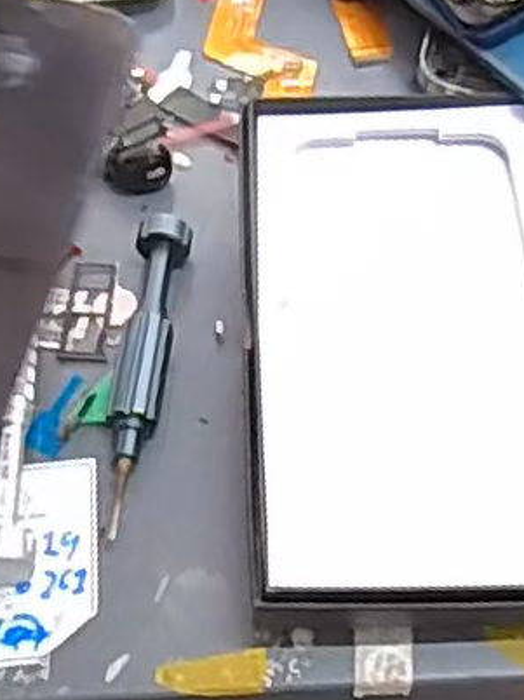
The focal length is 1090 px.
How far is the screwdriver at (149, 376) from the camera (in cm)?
33.0
